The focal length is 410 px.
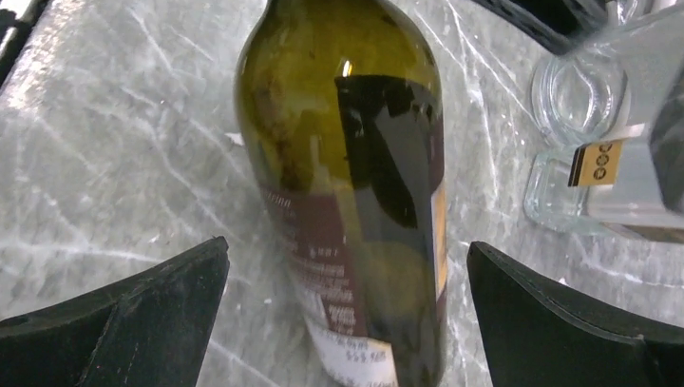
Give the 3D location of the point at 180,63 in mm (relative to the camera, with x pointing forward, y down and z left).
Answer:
(236, -73, 91)

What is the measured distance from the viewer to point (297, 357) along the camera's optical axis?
0.26 m

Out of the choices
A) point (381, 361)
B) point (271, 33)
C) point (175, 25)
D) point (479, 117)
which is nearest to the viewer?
point (271, 33)

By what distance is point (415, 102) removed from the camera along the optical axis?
5.27 inches

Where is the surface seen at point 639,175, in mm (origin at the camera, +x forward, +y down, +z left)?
(260, -12, -195)

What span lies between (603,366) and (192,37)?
0.806ft

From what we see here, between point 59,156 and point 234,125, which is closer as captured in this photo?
point 59,156

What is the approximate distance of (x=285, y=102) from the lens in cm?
12.6

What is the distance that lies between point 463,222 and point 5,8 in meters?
0.30

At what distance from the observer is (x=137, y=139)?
0.742 feet

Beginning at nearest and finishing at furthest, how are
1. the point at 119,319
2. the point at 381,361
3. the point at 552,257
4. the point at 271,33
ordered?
1. the point at 119,319
2. the point at 271,33
3. the point at 381,361
4. the point at 552,257

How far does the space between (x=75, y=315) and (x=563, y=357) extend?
94 mm

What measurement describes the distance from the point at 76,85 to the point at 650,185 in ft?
1.11

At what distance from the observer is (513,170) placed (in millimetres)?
339

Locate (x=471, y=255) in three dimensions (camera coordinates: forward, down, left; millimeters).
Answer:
(144, 22, -46)

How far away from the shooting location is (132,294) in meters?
0.09

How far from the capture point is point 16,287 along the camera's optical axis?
0.670 feet

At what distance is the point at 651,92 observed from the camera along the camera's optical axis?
34.1 cm

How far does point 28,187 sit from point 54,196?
1.1cm

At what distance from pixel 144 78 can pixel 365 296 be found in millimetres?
168

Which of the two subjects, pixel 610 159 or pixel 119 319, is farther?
pixel 610 159

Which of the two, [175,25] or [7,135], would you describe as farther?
[175,25]

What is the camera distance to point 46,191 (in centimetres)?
20.9
